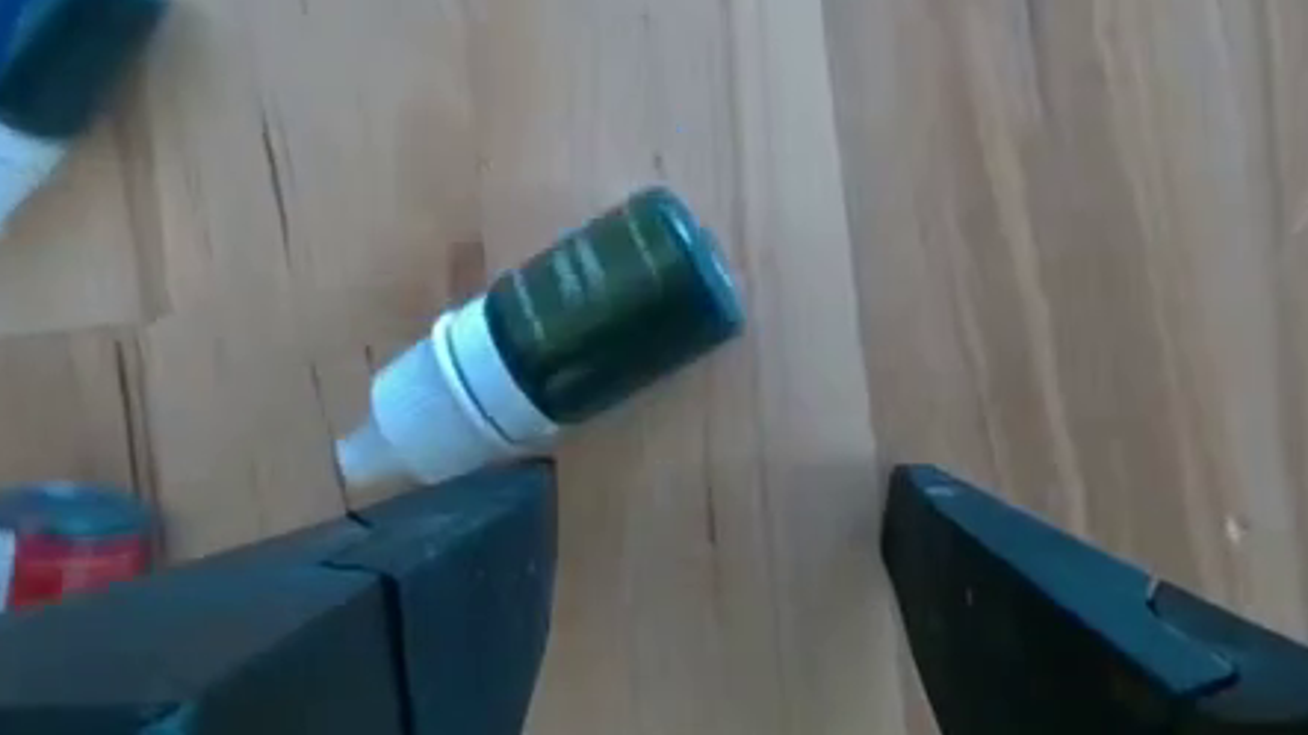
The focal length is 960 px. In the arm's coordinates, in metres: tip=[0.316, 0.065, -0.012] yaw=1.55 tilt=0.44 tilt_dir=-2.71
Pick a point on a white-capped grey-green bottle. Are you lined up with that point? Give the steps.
White-capped grey-green bottle: at (612, 308)
Where the gripper would land: (747, 491)
Error right in the image ≈ -0.013 m
Error up in the image ≈ 0.022 m
Image right, in the arm's axes = (cos(yaw), sin(yaw)) = (cos(1.55), sin(1.55)) = (0.021, 1.000)
Image up, in the arm's axes = (-sin(yaw), cos(yaw)) = (-1.000, 0.021)
Move = error right × image right + error up × image up = -0.013 × (0.021, 1.000) + 0.022 × (-1.000, 0.021) = (-0.022, -0.013) m
Goal = tip + move = (0.316, 0.065) + (-0.022, -0.013) = (0.294, 0.052) m
Length of the move = √((-0.022)² + (-0.013)²) = 0.026 m
Lined up (within 0.02 m)? 0.026 ≥ 0.02, so no
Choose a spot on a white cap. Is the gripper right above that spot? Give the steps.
White cap: at (456, 420)
Where the gripper would land: (747, 491)
Error right in the image ≈ -0.033 m
Error up in the image ≈ 0.008 m
Image right, in the arm's axes = (cos(yaw), sin(yaw)) = (cos(1.55), sin(1.55)) = (0.021, 1.000)
Image up, in the arm's axes = (-sin(yaw), cos(yaw)) = (-1.000, 0.021)
Move = error right × image right + error up × image up = -0.033 × (0.021, 1.000) + 0.008 × (-1.000, 0.021) = (-0.009, -0.033) m
Goal = tip + move = (0.316, 0.065) + (-0.009, -0.033) = (0.307, 0.032) m
Length of the move = √((-0.009)² + (-0.033)²) = 0.034 m
Lined up (within 0.02 m)? 0.034 ≥ 0.02, so no
